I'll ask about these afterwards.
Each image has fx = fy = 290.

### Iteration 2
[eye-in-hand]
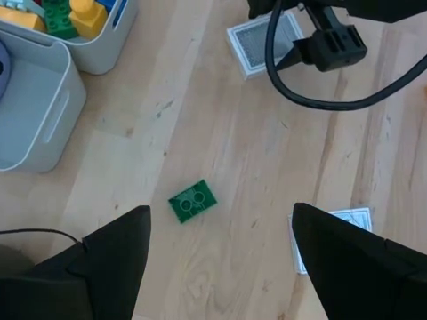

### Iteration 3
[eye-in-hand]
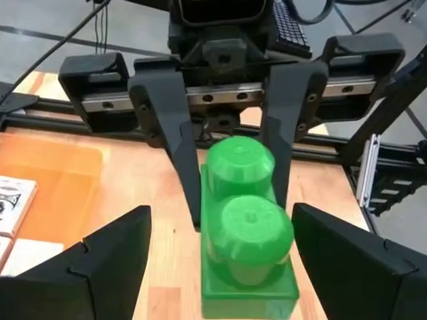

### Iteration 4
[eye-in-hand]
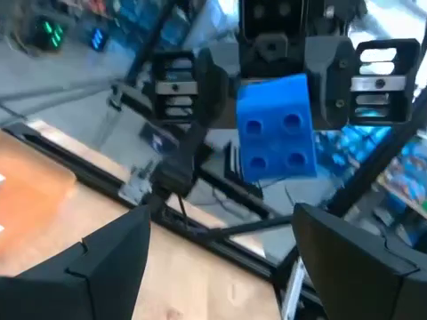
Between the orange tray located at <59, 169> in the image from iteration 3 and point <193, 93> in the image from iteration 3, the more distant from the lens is the orange tray located at <59, 169> in the image from iteration 3.
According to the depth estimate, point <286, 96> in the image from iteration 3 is one hundred forty-six millimetres from the camera.
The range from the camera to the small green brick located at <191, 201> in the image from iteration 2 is three hundred twenty-three millimetres.
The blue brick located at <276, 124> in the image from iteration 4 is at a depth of one hundred twenty-three millimetres.
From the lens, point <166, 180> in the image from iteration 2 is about three hundred forty millimetres away.
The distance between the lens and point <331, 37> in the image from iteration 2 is two hundred seventy-eight millimetres.
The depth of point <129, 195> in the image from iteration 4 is six hundred fifty-nine millimetres.
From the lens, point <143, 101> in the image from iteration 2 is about three hundred fifty-four millimetres away.
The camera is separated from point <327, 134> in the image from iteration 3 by seven hundred twenty-four millimetres.
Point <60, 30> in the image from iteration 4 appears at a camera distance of four thousand one hundred fifty-nine millimetres.
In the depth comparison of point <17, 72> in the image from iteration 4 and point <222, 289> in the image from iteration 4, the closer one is point <222, 289> in the image from iteration 4.
